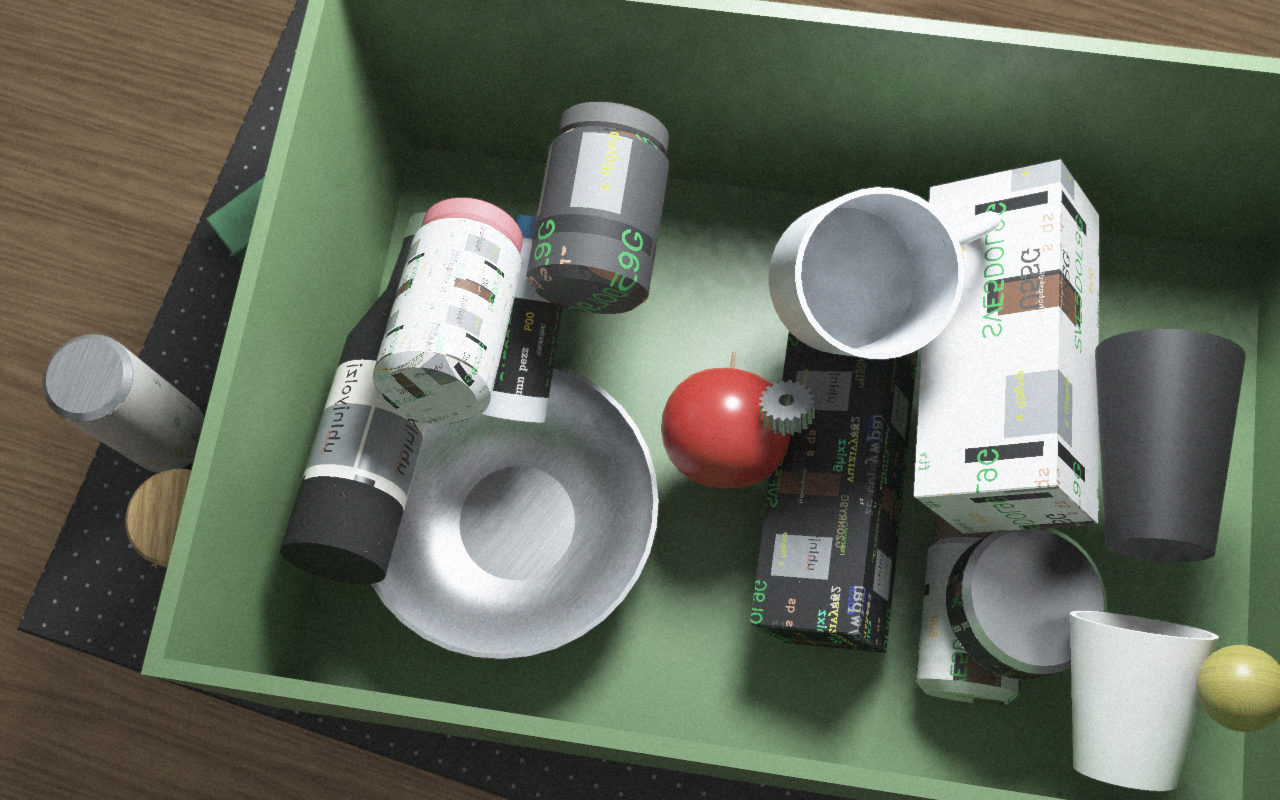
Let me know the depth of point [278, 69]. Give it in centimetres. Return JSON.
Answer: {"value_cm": 100.5}
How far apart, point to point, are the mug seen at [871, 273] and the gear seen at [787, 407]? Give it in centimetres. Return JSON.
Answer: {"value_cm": 10.6}
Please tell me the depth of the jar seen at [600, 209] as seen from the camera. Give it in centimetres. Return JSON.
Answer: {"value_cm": 76.9}
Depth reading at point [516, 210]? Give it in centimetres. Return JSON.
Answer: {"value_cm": 96.2}
